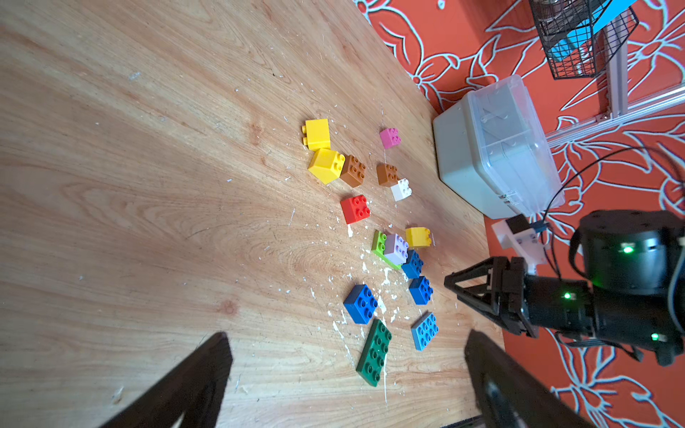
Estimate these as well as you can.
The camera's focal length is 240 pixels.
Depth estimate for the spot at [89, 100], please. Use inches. The depth is 6.9 inches.
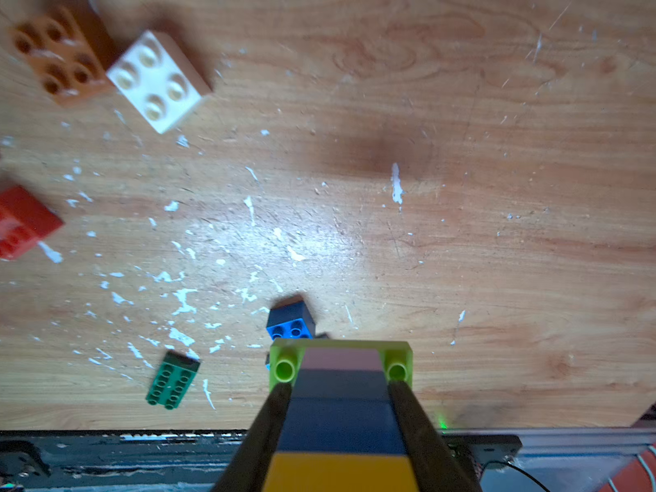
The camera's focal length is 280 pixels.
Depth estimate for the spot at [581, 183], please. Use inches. The depth is 7.4 inches.
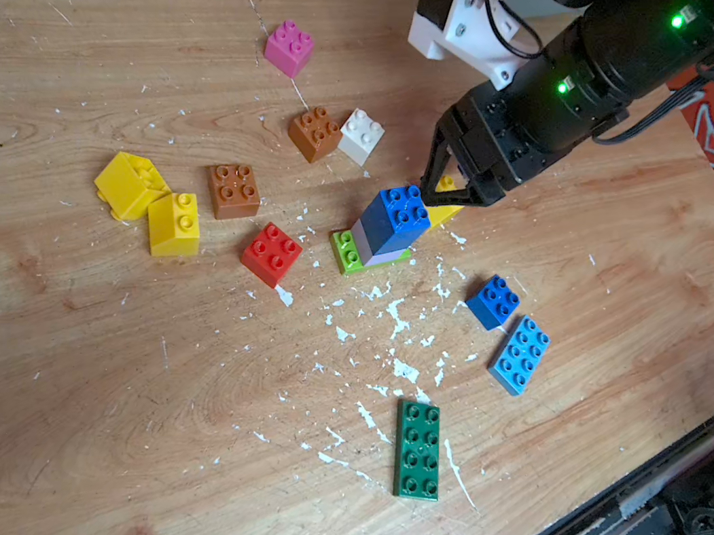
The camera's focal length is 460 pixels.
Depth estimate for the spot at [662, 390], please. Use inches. The depth is 18.1 inches.
